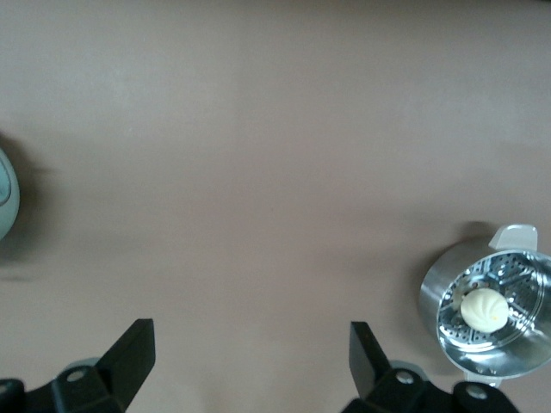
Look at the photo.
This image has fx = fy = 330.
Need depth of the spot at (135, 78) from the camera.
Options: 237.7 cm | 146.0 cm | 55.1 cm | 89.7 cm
55.1 cm
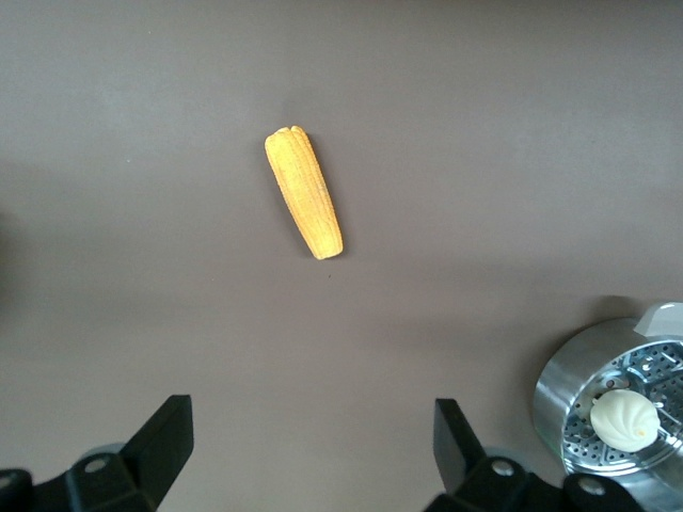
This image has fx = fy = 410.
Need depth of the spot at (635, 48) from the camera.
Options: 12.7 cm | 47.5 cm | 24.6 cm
47.5 cm
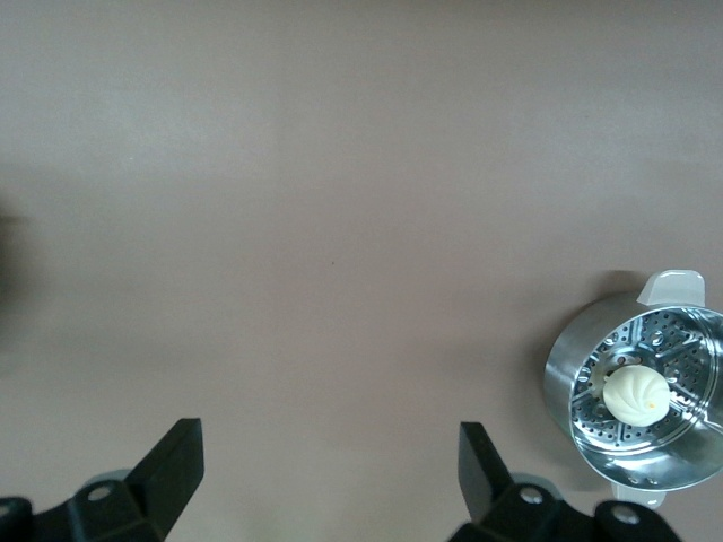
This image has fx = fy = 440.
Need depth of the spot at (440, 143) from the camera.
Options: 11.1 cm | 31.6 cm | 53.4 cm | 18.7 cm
53.4 cm
